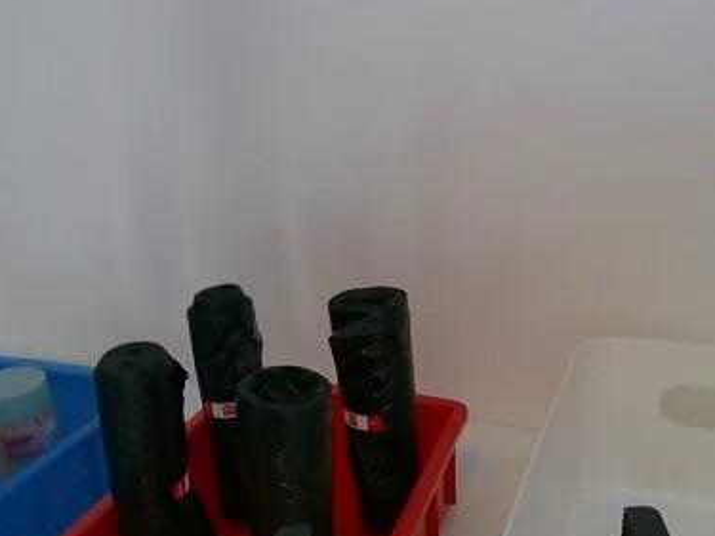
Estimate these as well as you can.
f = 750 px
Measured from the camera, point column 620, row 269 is 52.9 centimeters away.
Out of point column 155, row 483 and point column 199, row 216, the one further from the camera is point column 199, row 216.
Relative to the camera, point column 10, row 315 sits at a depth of 78.0 centimeters.
